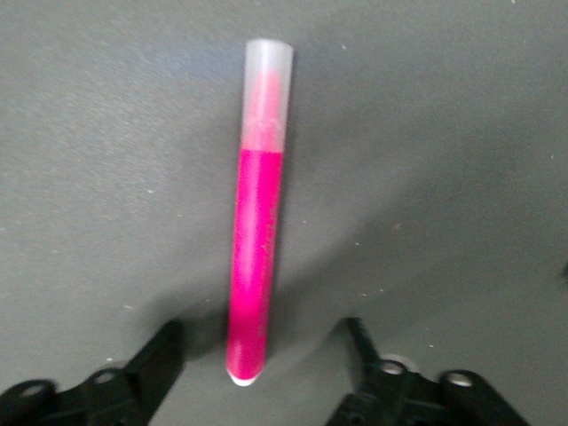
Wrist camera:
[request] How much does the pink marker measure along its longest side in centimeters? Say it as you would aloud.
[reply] Thirteen centimetres.
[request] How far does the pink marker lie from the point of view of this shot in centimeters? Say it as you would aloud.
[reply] Twelve centimetres.
